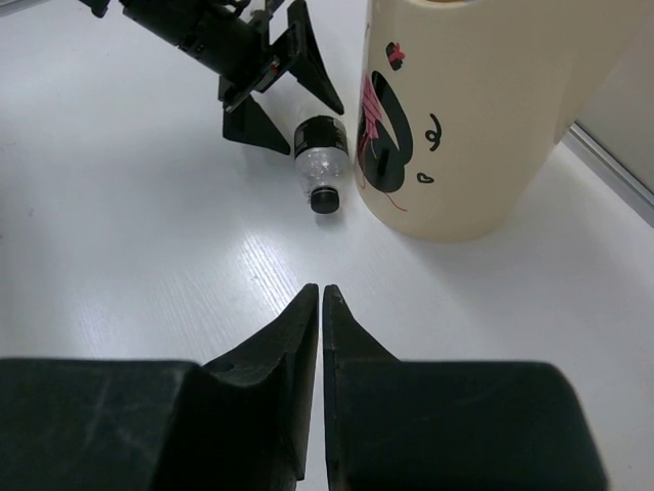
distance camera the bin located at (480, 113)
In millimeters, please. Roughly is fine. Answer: I'd estimate 280 millimeters.
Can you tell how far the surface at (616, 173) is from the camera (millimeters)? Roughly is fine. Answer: Depth: 491 millimeters.
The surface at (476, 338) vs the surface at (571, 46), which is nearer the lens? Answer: The surface at (571, 46), I think.
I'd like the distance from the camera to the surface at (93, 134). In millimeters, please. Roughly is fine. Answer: Maybe 527 millimeters.
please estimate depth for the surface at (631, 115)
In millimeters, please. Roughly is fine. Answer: Roughly 467 millimeters.
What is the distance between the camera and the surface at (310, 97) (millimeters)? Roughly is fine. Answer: It's 547 millimeters away.
